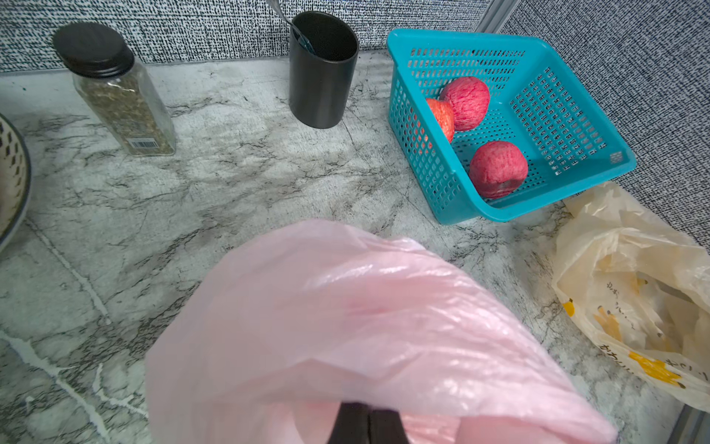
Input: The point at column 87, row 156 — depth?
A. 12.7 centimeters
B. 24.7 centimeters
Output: B.
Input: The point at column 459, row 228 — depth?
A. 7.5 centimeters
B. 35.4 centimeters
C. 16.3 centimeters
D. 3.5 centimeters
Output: B.
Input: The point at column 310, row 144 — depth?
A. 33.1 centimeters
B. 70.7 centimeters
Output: A.
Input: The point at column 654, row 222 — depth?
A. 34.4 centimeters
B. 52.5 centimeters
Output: A.
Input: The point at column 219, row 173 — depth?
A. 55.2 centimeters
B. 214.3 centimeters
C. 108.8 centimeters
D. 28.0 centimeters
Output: D.
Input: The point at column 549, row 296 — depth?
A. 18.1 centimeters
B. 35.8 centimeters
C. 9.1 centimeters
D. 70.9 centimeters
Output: B.
